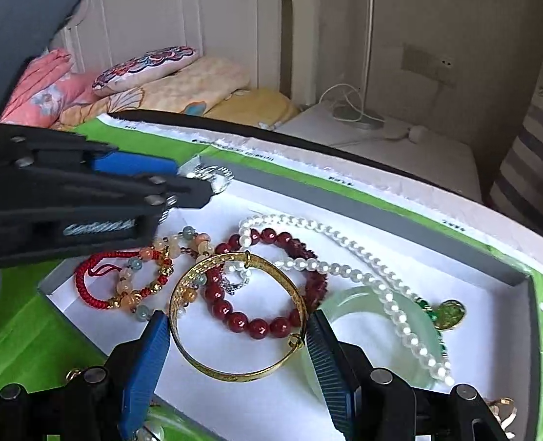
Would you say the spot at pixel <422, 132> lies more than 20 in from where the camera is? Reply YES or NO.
YES
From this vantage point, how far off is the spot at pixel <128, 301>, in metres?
It's about 0.158 m away.
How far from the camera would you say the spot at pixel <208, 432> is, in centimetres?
About 9.3 cm.
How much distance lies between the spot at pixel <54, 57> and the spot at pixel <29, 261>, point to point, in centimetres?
Estimated: 128.4 cm.
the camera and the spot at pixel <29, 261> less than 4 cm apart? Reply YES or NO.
NO
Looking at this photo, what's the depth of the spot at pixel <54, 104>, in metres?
Depth: 0.846 m.
